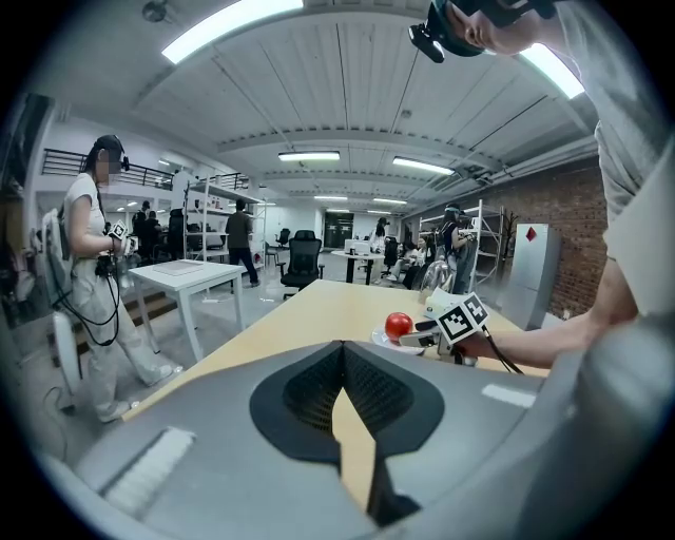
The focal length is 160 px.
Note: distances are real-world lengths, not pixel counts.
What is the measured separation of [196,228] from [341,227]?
13.043 feet

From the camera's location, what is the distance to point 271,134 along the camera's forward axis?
224.3cm

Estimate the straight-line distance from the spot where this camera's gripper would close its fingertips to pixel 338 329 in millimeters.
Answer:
388

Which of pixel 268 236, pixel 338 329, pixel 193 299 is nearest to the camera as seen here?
pixel 338 329

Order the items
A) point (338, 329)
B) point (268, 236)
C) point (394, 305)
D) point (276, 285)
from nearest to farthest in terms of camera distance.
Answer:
1. point (338, 329)
2. point (394, 305)
3. point (276, 285)
4. point (268, 236)

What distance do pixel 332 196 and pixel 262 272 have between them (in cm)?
306.9

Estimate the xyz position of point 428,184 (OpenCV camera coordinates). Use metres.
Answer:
(2.349, -2.154, 3.584)

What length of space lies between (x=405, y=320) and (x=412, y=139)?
297.0cm

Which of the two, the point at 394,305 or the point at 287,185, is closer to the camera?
the point at 394,305

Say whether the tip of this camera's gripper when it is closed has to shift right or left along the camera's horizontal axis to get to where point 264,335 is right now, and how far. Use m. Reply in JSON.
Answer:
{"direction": "left", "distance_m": 0.213}

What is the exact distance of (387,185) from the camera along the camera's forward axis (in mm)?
4423

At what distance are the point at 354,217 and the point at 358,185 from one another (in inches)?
41.24

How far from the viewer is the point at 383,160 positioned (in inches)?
122.95

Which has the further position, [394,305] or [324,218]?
[324,218]

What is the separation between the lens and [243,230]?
274.5 centimetres

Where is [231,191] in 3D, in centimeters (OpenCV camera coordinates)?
(-207.4, -144.0, 256.0)

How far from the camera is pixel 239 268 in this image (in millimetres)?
1116

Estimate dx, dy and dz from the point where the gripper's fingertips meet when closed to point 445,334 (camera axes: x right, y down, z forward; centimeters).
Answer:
(20.2, 8.3, 15.5)

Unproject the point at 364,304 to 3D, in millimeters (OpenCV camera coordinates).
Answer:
(110, 167, 674)

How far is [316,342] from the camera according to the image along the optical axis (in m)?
0.400

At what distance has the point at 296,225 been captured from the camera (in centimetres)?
514.6

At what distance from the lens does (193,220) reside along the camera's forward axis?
2544mm

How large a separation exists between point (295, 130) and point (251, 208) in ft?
7.984

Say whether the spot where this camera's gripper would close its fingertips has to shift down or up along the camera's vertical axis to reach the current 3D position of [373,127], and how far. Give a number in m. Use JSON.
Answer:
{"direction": "up", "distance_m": 2.250}

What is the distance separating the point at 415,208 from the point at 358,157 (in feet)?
8.843

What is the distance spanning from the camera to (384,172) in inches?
146.49

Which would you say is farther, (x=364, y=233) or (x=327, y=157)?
(x=364, y=233)
